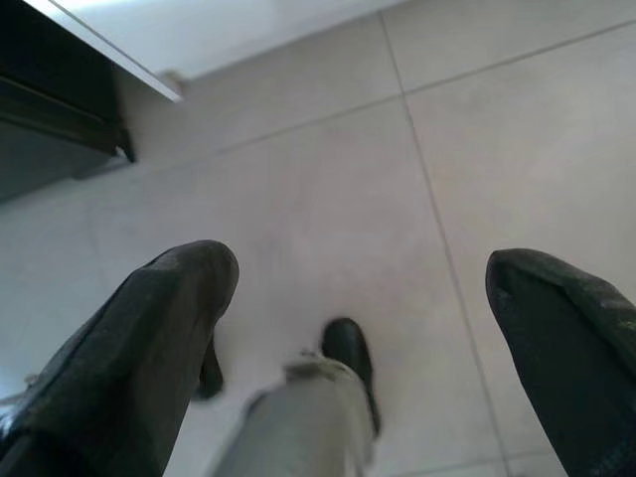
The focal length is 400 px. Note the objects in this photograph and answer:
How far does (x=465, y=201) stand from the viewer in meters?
0.61

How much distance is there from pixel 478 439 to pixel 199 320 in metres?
0.65

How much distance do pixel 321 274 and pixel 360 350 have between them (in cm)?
13.1

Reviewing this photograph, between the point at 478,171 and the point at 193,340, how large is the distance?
607mm

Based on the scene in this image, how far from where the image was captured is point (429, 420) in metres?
0.61

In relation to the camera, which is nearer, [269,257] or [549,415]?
[549,415]

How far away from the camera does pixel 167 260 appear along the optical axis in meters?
0.08

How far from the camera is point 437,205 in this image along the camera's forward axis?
61.7 centimetres

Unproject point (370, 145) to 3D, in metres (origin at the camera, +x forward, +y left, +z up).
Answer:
(0.638, -0.082, 0.140)

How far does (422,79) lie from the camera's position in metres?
0.63

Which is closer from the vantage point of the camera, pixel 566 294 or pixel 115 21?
pixel 566 294

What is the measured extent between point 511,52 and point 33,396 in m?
0.71

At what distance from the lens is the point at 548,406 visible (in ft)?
0.26

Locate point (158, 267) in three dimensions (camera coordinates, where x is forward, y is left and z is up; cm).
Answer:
(7.7, 3.1, -0.7)

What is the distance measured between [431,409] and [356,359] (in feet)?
0.46

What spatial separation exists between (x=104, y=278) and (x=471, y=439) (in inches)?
26.42

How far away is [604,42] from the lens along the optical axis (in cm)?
58.9

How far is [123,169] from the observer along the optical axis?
725mm

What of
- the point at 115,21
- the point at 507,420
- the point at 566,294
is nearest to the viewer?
the point at 566,294

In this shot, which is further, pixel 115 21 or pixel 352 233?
pixel 352 233

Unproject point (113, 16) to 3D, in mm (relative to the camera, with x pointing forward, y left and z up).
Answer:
(454, 232, 246)

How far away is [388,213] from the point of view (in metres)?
0.63

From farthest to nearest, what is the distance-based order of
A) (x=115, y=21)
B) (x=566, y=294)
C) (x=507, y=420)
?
1. (x=507, y=420)
2. (x=115, y=21)
3. (x=566, y=294)
